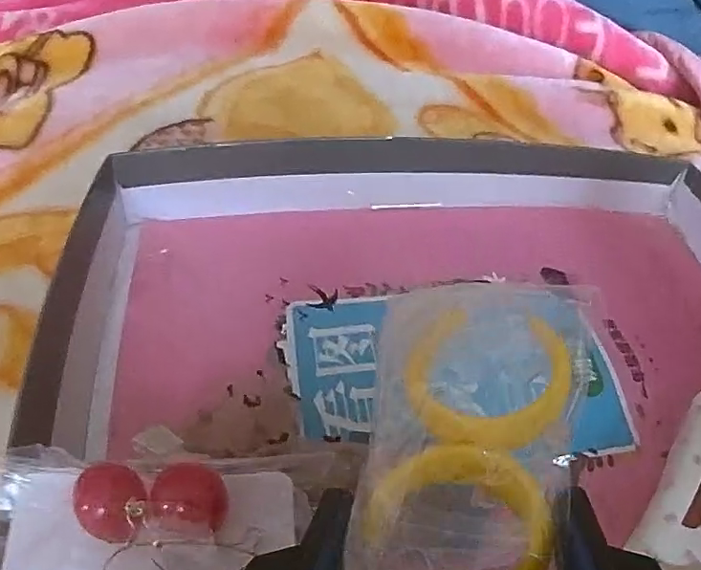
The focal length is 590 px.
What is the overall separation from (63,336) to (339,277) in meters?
0.115

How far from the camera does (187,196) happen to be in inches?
10.53

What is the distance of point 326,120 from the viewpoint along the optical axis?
0.355 metres

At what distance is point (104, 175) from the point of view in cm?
24.4

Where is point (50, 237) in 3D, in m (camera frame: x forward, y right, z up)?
(0.264, -0.149, 0.027)

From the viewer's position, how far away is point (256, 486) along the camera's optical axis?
0.395 ft

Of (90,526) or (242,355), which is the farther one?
(242,355)

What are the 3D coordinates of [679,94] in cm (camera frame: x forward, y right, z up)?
(41.0, 25.8, 16.6)

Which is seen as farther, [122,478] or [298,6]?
[298,6]

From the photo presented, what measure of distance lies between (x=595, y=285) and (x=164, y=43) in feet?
1.234

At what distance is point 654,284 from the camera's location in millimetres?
259

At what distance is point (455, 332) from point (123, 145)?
271 millimetres

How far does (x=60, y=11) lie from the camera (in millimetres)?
489

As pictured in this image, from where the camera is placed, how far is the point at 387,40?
0.432 m

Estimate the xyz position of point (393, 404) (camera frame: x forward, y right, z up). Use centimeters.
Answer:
(11.8, 0.9, -2.4)

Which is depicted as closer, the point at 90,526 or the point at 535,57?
the point at 90,526

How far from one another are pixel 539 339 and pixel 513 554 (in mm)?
50

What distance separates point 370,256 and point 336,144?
2.17 inches

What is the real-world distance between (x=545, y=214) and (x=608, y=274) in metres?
0.049

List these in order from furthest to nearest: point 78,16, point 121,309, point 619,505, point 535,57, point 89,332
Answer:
point 78,16
point 535,57
point 121,309
point 89,332
point 619,505

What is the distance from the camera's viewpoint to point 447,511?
9.7 cm

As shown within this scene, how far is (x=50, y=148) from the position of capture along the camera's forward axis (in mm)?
325

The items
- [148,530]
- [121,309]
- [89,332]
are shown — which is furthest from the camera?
[121,309]
